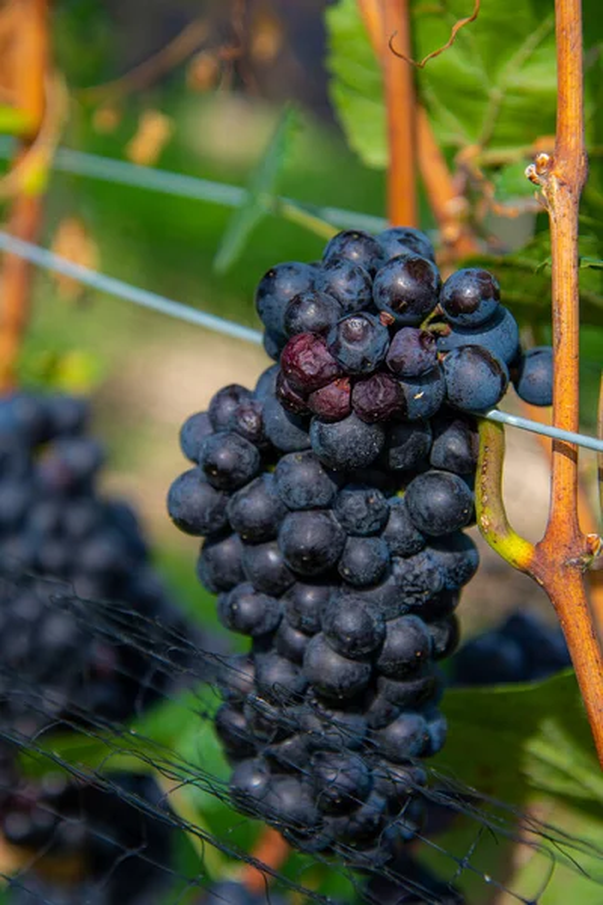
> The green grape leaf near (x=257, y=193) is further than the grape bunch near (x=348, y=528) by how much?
It's 11.4 centimetres farther away.
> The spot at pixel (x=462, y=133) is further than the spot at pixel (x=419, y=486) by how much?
It's 12.1 centimetres farther away.
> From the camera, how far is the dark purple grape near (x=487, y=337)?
Maybe 32.9 centimetres.
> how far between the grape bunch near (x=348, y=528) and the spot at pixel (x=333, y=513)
Best guess: 0.5 centimetres.
